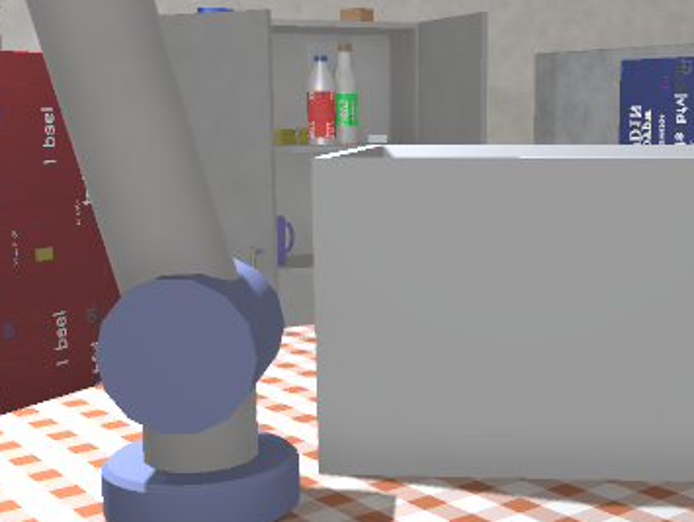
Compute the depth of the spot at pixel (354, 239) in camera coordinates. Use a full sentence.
From the viewpoint of this photo, the spot at pixel (354, 239) is 71 centimeters away.
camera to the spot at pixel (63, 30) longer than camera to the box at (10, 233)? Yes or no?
No
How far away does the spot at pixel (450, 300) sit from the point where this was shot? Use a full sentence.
Relative to the camera, the spot at pixel (450, 300) sits at a depth of 70 centimeters.
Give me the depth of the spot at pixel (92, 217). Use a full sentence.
Looking through the camera, the spot at pixel (92, 217) is about 98 centimeters away.
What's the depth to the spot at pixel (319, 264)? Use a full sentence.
The spot at pixel (319, 264) sits 72 centimeters from the camera.
